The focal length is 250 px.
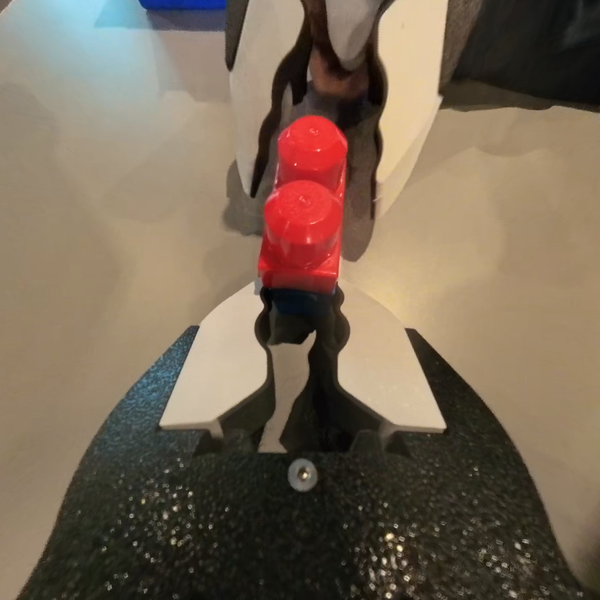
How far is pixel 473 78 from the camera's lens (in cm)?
20.8

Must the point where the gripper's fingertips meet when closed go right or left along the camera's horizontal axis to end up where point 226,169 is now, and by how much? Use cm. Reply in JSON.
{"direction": "left", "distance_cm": 5.7}

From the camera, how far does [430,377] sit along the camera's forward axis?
2.94 inches

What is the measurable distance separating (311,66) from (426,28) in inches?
3.33

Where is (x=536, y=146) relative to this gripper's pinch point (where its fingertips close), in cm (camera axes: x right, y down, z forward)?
(17.5, -10.6, 4.4)

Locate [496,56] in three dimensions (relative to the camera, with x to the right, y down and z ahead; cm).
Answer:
(14.7, -18.3, 18.9)

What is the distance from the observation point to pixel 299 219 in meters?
0.08

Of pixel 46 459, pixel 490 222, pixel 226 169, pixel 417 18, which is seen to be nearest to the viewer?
pixel 417 18

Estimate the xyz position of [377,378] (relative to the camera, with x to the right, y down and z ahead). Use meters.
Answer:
(0.023, 0.023, 0.074)

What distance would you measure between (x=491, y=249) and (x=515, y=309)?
4.0 centimetres

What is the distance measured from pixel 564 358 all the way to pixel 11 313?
329 millimetres

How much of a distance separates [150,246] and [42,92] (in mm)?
208

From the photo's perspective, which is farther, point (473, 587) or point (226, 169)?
point (226, 169)

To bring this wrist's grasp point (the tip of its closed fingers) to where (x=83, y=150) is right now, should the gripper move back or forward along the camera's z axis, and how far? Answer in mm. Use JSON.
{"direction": "forward", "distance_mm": 59}

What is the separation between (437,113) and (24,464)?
1.157 feet

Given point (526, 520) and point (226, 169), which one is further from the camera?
point (226, 169)

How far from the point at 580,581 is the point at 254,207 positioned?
0.829 ft

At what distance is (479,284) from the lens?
0.508 feet

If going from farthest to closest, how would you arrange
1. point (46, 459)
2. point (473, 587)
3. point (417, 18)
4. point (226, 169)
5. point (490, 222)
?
point (226, 169) → point (490, 222) → point (46, 459) → point (417, 18) → point (473, 587)

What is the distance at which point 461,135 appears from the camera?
19.4 cm

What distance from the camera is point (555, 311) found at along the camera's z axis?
0.15m

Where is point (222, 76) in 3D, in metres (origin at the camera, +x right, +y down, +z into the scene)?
(-0.070, -0.201, 0.226)

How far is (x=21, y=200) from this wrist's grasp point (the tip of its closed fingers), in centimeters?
22.4

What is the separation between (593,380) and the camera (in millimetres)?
135

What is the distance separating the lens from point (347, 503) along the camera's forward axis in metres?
0.05

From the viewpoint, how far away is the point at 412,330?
3.65 inches

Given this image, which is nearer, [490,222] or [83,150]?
[490,222]
